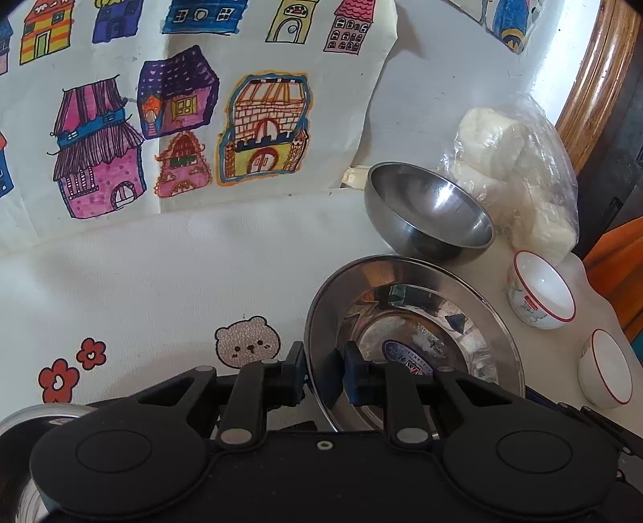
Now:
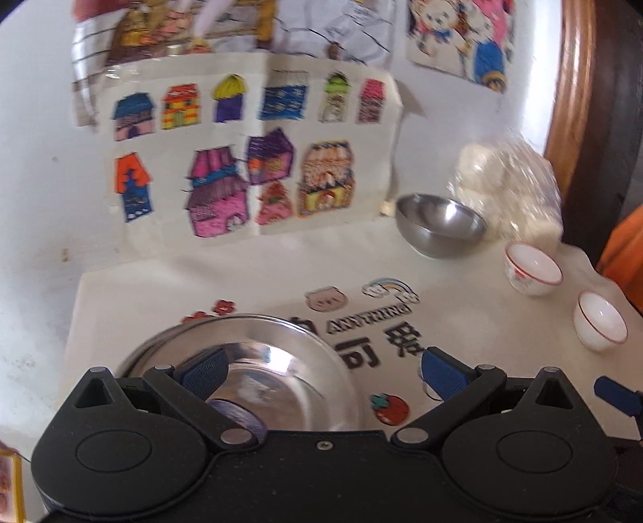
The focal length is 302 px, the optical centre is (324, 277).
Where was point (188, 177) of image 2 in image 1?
[53, 133]
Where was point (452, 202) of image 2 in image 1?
[448, 183]
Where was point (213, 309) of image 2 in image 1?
[78, 356]
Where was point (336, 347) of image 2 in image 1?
hidden
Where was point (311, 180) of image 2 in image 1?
[243, 130]
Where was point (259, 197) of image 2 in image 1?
[160, 157]
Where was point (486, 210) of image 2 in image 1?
[489, 199]
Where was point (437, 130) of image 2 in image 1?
[435, 80]
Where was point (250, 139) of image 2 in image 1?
[148, 66]
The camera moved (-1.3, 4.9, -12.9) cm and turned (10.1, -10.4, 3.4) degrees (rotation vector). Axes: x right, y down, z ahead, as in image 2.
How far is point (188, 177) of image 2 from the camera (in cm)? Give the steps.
Match in image 1: (53, 133)
Lens distortion: too large to triangulate
Depth by eye ≈ 30.4 cm
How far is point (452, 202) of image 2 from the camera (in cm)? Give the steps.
Match in image 1: (448, 183)
Lens distortion: too large to triangulate
Depth by eye ≈ 39.3 cm
